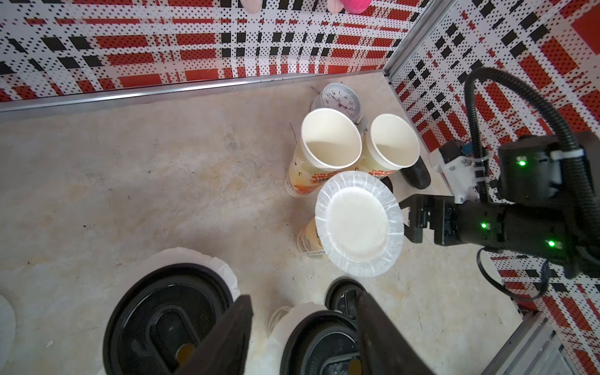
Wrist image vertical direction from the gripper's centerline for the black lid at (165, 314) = down
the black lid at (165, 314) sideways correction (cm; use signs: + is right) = -10
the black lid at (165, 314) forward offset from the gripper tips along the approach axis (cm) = 4
